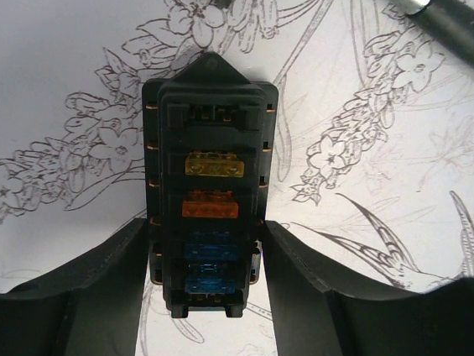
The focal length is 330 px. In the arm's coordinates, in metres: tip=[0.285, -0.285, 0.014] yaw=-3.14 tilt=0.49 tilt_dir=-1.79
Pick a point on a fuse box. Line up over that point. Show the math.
Fuse box: pixel (208, 118)
Going straight down, the gripper lands at: (196, 226)
Offset right in the image ≈ 0.003 m
Offset up in the image ≈ 0.053 m
Image right, in the arm's axes = (cos(yaw), sin(yaw)) = (cos(-3.14), sin(-3.14)) = (-1.000, -0.002)
Image up, in the arm's axes = (-sin(yaw), cos(yaw)) = (0.002, -1.000)
Move = offset right · image right + offset up · image up = 0.003 · (-1.000, -0.002) + 0.053 · (0.002, -1.000) = (-0.003, -0.053) m
Goal = tip + move = (0.285, -0.285) + (-0.003, -0.053) = (0.282, -0.338) m
Distance to move = √((-0.003)² + (-0.053)²) = 0.053 m
Lined up to begin with (within 0.02 m)? 0.053 ≥ 0.02, so no
